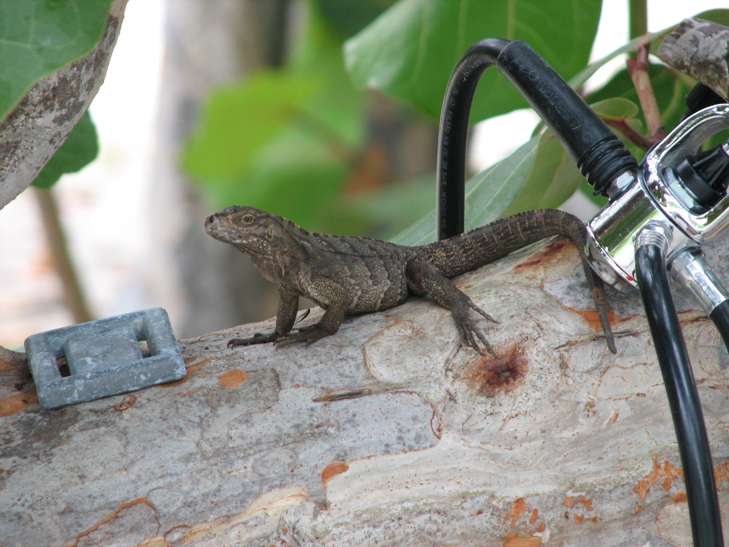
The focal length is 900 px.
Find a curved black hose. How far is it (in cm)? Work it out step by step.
Pixel: (459, 133)
Opposite edges: (439, 239), (477, 42)
Span in the image = sqrt((477 - 439)^2 + (239 - 42)^2) = 201 px
Real span: about 10.6 cm
Distance from the camera = focal length * real span / span in the image = 900 * 10.6 / 201 = 47.5 cm
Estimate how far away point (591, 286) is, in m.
0.438
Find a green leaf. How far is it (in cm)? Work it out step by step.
Pixel: (482, 194)
Opposite edges: (400, 244), (539, 139)
Span in the image = sqrt((539 - 400)^2 + (244 - 139)^2) = 174 px
Real span: about 9.9 cm
Distance from the camera = focal length * real span / span in the image = 900 * 9.9 / 174 = 51.2 cm
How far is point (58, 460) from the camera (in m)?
0.393
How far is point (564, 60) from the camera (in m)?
0.595
